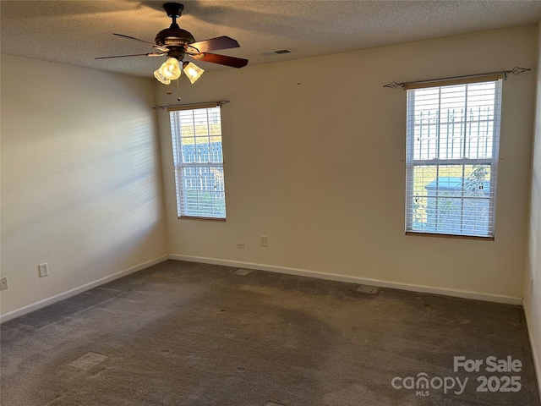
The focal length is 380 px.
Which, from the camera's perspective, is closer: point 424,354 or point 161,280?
point 424,354

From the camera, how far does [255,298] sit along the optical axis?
3.80 m

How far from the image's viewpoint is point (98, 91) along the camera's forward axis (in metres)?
4.28

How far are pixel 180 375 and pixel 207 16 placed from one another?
8.12 ft

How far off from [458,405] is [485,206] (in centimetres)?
192

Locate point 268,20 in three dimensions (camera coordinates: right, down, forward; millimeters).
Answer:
(-16, -1340, 2799)

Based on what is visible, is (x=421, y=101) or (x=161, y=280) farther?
(x=161, y=280)

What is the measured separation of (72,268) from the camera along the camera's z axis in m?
4.09

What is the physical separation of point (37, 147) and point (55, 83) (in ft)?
2.26

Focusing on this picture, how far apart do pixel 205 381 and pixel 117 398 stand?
1.77 ft

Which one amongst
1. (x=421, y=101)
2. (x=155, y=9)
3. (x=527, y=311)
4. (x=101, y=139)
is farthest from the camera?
(x=101, y=139)

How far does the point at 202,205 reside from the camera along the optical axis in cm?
502

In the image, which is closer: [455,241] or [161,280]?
[455,241]

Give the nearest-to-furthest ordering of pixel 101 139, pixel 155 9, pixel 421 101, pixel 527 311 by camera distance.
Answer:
pixel 155 9, pixel 527 311, pixel 421 101, pixel 101 139

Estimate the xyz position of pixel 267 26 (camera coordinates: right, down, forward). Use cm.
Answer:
(-2, -136, 294)

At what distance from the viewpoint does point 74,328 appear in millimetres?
3283

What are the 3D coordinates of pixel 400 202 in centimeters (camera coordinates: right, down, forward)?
(129, 0, 379)

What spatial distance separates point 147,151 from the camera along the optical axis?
4945mm

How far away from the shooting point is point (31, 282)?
12.2 feet

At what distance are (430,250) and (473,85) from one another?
1.57 metres

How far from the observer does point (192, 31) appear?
9.99 feet

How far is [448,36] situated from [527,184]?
1464mm

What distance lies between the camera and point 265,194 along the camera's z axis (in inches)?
178
